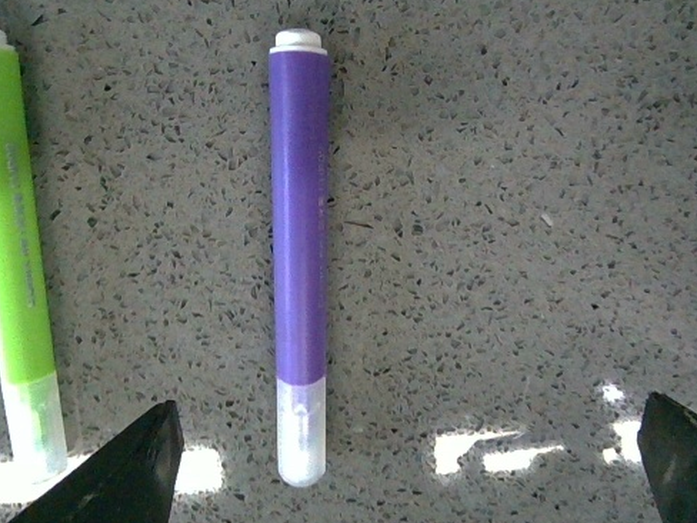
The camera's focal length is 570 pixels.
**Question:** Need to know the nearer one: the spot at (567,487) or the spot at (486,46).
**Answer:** Should be the spot at (486,46).

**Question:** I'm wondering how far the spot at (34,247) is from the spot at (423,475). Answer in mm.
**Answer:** They're about 140 mm apart.

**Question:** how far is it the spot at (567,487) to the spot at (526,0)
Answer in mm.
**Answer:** I'd say 154 mm.

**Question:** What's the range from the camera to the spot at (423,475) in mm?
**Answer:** Around 188 mm.

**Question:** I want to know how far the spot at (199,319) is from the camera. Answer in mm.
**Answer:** Estimated at 175 mm.

